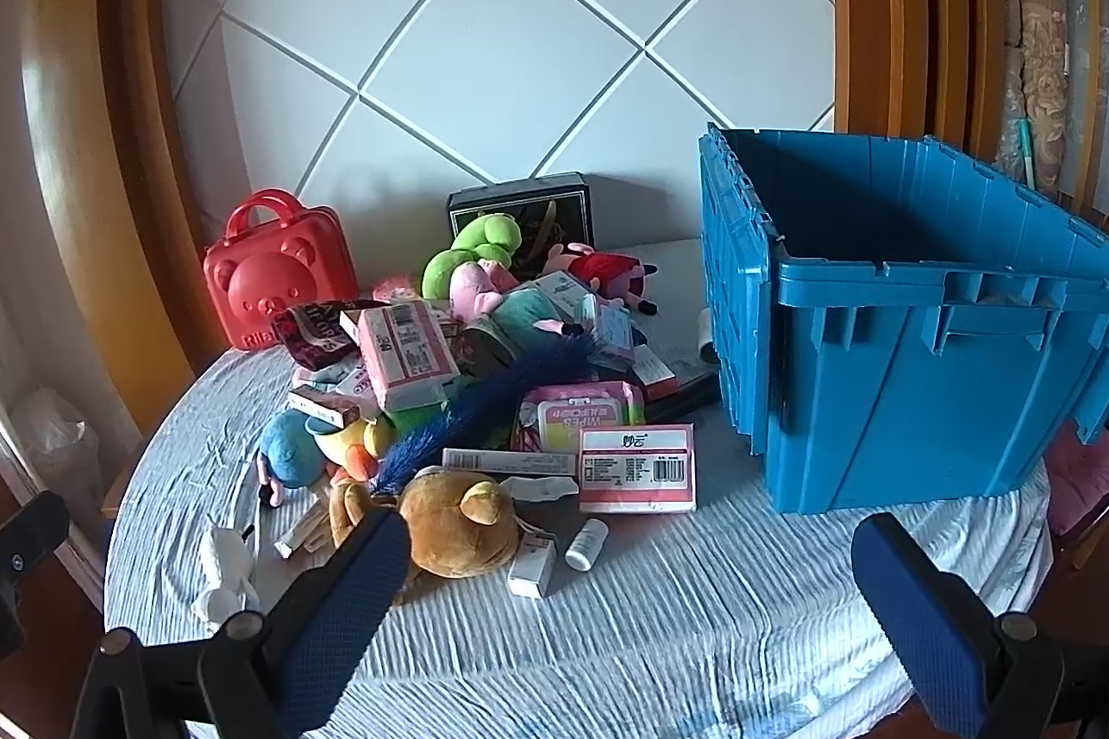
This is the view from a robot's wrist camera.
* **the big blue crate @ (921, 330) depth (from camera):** 36.0 cm
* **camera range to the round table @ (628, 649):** 40.9 cm
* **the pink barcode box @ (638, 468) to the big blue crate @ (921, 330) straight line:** 29.2 cm
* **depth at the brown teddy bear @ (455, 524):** 40.8 cm
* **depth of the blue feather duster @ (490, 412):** 56.4 cm
